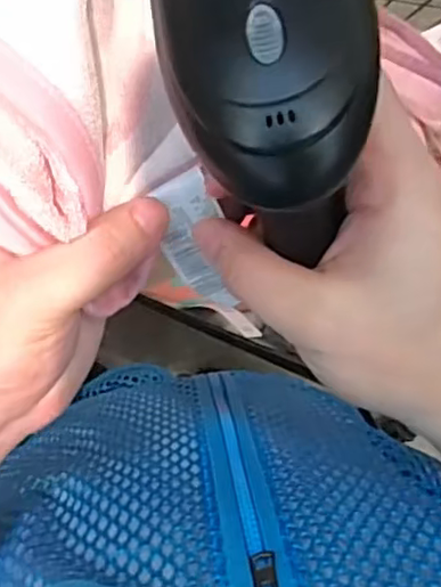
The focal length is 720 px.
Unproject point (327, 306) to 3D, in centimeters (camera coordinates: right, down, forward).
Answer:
(3.6, 0.5, 24.1)

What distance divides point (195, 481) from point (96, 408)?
122 mm

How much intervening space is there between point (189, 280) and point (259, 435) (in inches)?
4.26

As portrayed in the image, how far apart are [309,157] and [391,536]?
0.16 meters

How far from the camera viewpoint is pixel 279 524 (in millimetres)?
294

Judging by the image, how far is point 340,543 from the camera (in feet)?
0.92

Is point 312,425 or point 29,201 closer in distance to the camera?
point 29,201

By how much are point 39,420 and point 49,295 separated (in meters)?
0.07

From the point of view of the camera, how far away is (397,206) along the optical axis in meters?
0.23

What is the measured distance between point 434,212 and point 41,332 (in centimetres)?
14.1

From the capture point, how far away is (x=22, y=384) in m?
0.27

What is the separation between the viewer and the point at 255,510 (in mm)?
301

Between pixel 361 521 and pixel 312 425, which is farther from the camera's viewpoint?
pixel 312 425

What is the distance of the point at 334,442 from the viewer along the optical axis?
353 mm

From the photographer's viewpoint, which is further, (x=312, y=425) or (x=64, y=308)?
(x=312, y=425)

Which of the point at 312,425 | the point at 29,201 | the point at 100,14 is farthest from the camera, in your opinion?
the point at 312,425

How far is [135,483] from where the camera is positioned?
326 mm

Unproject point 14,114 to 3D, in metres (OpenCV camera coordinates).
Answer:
(-0.070, -0.060, 0.242)

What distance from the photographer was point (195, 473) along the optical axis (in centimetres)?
33.1

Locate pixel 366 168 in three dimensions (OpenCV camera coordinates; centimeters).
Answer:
(4.8, -4.1, 23.8)

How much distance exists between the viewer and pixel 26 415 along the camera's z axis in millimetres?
290

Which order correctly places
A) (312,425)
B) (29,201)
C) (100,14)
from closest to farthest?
(29,201), (100,14), (312,425)

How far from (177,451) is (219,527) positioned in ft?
0.21
